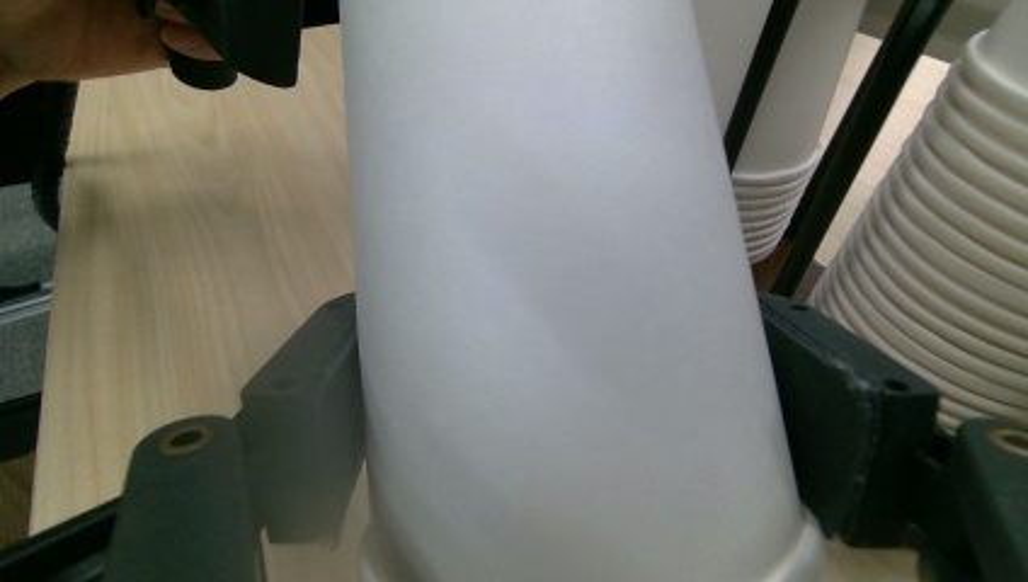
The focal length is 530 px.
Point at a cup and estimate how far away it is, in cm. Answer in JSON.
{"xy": [558, 301], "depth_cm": 6.2}
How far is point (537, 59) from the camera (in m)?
0.063
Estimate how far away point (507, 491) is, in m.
0.061
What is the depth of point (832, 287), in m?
0.160
